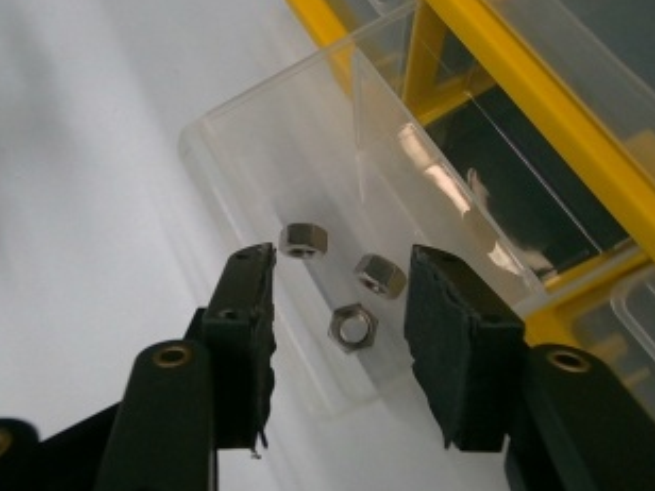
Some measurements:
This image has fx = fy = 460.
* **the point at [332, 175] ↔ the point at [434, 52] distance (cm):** 8.8
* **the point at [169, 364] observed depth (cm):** 6.6
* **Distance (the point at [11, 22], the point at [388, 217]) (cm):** 32.5
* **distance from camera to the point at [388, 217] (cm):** 26.3
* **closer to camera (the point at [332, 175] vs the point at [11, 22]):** point at [332, 175]
